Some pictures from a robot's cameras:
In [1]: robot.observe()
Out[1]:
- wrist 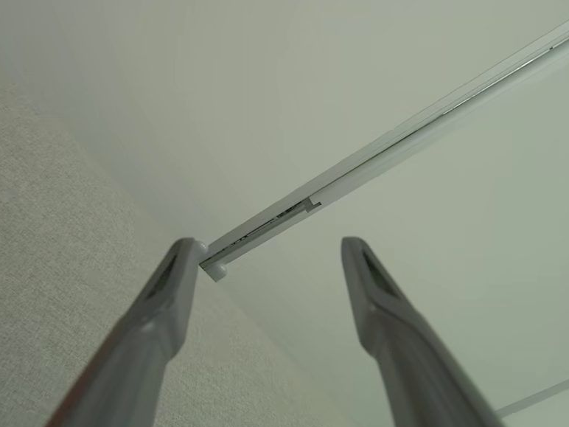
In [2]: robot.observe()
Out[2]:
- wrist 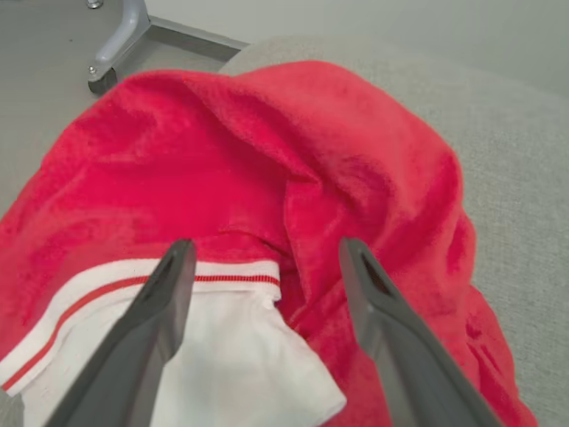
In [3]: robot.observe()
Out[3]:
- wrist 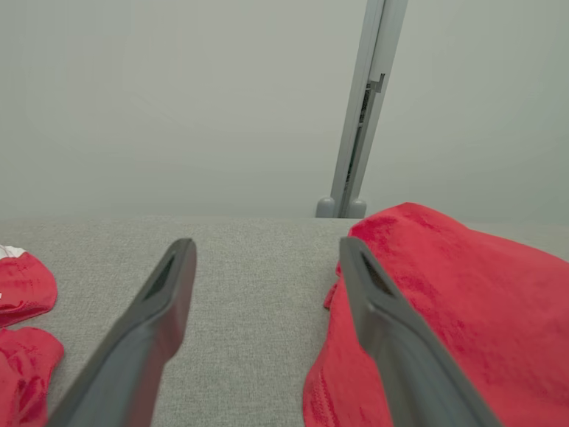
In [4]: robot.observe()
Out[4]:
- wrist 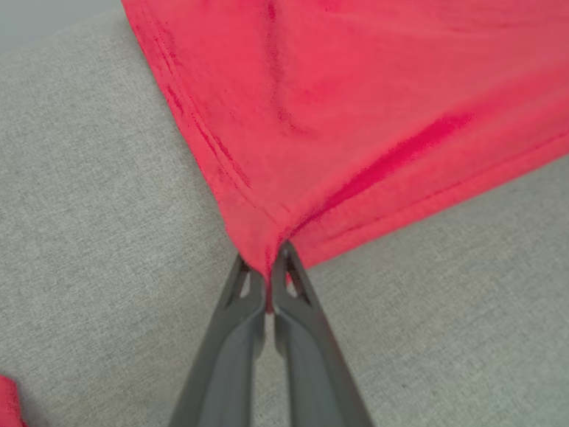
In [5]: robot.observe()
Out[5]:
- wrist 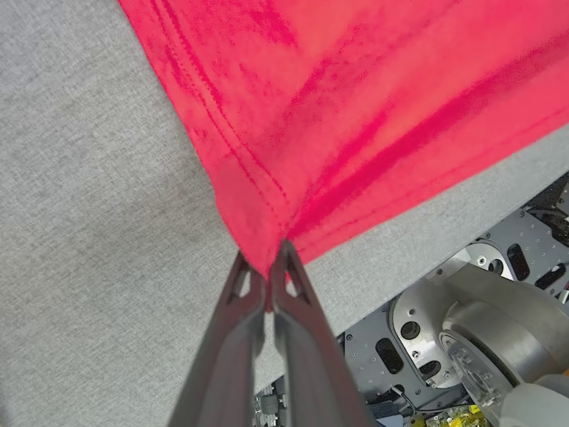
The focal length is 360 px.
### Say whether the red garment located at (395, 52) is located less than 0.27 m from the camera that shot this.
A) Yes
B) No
A

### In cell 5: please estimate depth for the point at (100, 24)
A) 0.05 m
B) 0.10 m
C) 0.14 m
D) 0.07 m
C

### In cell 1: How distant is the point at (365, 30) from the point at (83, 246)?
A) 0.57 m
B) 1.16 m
A

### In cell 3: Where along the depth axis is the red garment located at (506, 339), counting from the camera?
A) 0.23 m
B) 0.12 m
A

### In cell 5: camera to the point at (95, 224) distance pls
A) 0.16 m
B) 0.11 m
A

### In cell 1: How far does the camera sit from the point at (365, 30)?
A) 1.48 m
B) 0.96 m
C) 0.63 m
C

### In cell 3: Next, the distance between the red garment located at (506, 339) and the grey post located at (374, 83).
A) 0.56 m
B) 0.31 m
A

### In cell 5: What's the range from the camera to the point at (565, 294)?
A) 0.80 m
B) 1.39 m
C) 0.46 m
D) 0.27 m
C

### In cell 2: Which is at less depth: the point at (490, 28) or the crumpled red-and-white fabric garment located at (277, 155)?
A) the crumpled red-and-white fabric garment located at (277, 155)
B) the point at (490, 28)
A

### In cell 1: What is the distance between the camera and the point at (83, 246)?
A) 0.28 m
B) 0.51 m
A

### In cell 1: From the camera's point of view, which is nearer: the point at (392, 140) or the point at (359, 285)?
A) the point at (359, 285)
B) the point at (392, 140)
A

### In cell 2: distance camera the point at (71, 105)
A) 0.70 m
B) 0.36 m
A

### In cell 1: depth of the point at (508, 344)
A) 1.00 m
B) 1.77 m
A

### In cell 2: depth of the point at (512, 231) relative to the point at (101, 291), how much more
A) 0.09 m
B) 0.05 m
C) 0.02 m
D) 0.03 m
A

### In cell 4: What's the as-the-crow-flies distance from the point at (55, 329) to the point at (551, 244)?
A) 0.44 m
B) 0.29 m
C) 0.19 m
B

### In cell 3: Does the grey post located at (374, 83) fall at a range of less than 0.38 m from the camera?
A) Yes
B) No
B

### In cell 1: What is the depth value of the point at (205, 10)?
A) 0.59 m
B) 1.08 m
A

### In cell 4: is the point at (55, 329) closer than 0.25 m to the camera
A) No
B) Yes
B

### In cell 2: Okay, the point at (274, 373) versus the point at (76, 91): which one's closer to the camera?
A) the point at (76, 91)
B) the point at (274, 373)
B

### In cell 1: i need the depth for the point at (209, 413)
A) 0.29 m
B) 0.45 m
A

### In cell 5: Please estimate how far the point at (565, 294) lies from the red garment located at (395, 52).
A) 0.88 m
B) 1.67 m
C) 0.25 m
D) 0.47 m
D

